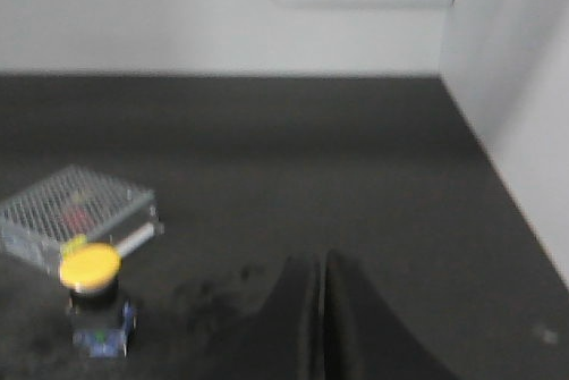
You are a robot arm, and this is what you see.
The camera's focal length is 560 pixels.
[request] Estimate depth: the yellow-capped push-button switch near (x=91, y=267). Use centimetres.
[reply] Approximately 37.9cm.
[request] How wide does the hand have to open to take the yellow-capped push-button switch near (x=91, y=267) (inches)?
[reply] My estimate is 1.5in.
